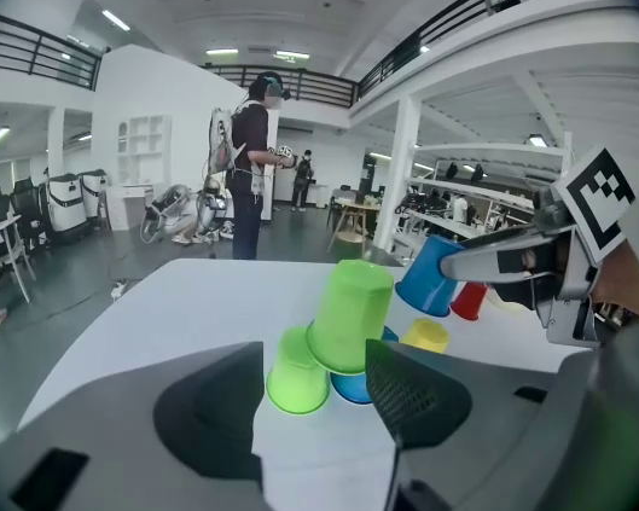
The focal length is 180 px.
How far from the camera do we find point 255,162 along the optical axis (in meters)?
1.106

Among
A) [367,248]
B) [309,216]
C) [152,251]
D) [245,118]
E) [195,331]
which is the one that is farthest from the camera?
[309,216]

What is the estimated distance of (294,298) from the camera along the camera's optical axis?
1.135 feet

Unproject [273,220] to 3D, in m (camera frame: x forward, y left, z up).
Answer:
(3.745, 0.965, 0.739)

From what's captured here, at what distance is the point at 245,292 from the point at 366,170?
6581 millimetres

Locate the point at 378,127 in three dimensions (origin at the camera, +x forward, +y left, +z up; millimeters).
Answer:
(4362, -1673, 3550)

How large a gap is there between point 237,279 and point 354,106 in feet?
16.247

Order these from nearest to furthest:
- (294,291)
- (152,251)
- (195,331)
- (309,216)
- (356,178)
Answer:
(195,331)
(294,291)
(152,251)
(309,216)
(356,178)

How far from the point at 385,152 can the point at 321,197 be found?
9.218 feet

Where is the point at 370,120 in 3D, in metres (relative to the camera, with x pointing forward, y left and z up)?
(3.475, -1.159, 3.019)

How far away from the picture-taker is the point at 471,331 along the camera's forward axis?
0.993 ft

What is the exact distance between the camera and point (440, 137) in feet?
11.492

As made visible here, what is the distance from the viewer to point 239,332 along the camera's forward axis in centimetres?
25.0

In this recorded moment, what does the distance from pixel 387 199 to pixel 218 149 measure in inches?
94.55

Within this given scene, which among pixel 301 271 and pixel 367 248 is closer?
pixel 301 271

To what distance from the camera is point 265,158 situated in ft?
3.574

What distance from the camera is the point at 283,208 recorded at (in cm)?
498.5

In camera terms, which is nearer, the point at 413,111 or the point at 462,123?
the point at 413,111

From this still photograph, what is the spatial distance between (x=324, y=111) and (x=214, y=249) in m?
4.322

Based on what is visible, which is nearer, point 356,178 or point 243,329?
point 243,329

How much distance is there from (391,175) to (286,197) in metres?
3.906

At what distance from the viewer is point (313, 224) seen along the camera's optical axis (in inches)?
152.42

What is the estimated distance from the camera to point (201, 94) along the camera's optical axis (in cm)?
216.7
